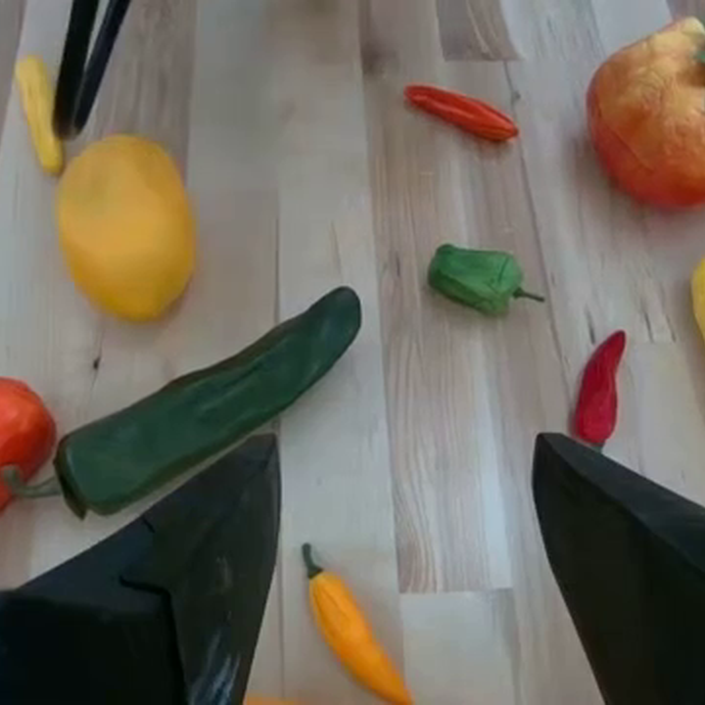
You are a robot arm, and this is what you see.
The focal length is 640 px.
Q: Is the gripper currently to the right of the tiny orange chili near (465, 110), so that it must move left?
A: no
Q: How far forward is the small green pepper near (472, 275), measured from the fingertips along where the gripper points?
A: approximately 16.5 centimeters
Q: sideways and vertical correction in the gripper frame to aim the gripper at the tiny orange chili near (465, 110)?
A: right by 4.6 centimeters, up by 5.9 centimeters
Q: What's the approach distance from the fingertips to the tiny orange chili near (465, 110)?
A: approximately 23.7 centimeters
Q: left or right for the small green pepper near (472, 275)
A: right
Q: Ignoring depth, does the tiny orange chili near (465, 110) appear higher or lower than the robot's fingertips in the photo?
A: higher
